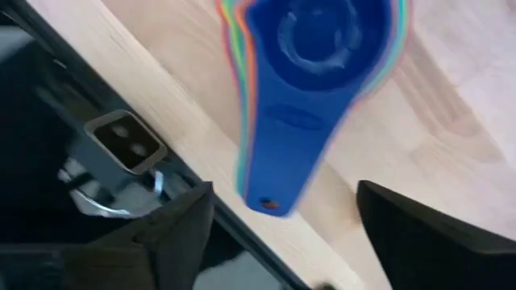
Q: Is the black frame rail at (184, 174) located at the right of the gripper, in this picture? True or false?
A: false
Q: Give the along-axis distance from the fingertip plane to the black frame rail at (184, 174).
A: approximately 4.2 inches
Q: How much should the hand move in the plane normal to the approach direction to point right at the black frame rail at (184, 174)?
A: left 3.0 inches and down 1.9 inches
